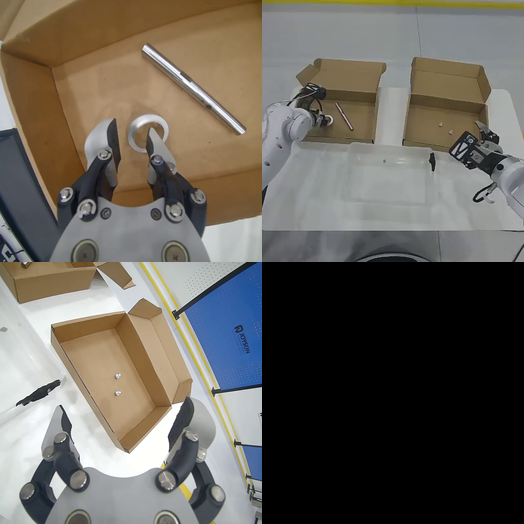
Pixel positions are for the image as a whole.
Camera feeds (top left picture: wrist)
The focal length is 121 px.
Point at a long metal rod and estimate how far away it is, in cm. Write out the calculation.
Location: (193, 88)
Edges: (143, 46), (244, 133)
Span in pixels = √((244 − 143)² + (133 − 46)²) = 133 px
Real span ≈ 15.6 cm
Depth = focal length × real span ÷ span in pixels = 121 × 15.6 ÷ 133 = 14.2 cm
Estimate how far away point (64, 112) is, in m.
0.170
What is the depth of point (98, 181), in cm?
7.6
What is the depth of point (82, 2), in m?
0.085
